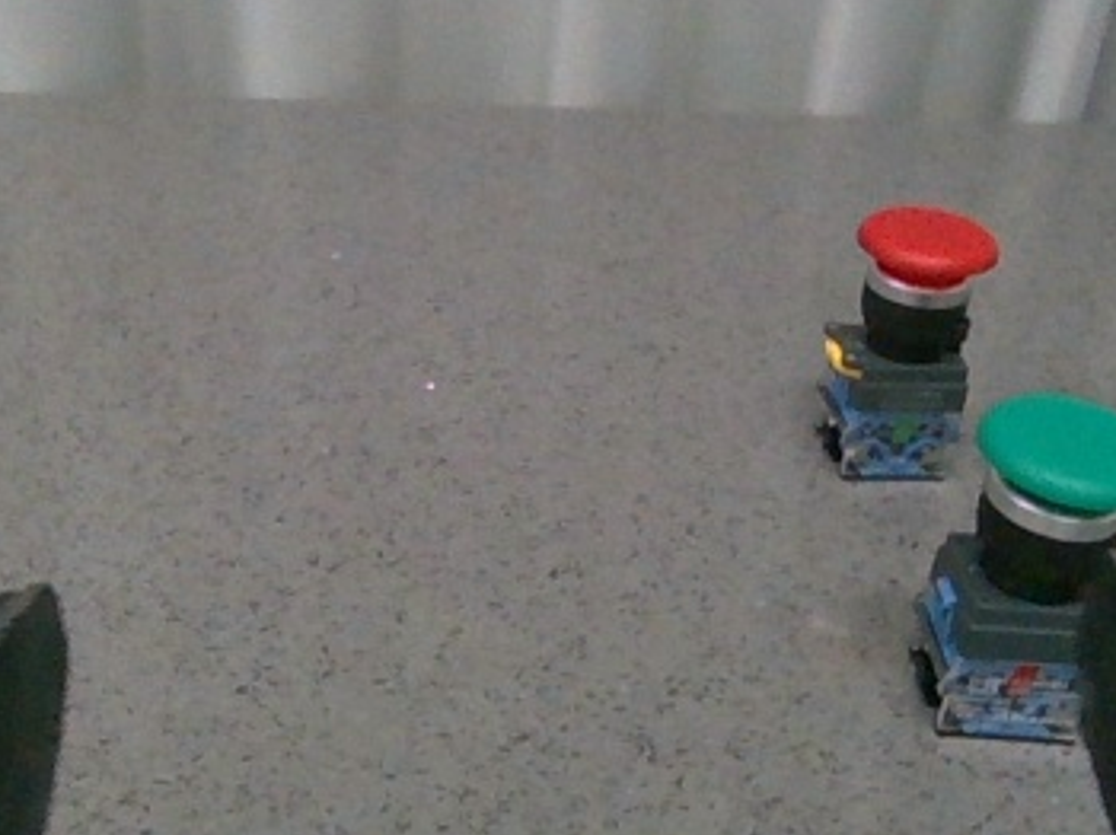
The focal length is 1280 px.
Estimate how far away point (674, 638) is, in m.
0.312
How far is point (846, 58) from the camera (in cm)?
64.8
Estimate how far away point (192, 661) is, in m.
0.301
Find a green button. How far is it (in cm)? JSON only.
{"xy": [1066, 454], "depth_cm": 25.5}
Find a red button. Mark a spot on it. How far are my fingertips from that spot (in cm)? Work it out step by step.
Where the fingertips would meet: pixel (543, 615), depth: about 10.2 cm
Red button: pixel (926, 246), depth: about 34.2 cm
Forward = object depth - fingertip depth = 34.2 - 10.2 = 24.0 cm
Right of the fingertips: about 12.4 cm
Down from the fingertips: about -4.8 cm
Straight-line distance = sqrt(forward^2 + right^2 + down^2) = sqrt(24.0^2 + 12.4^2 + (-4.8)^2) = 27.4 cm
